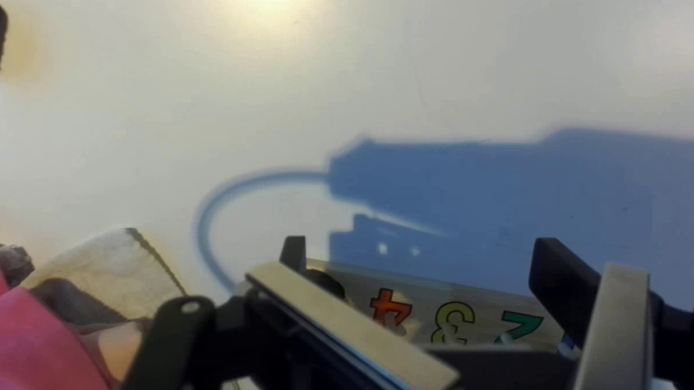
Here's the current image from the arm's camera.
Where in the image can you see the board?

column 424, row 293

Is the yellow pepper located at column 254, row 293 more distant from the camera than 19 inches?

This photo doesn't show any yellow pepper.

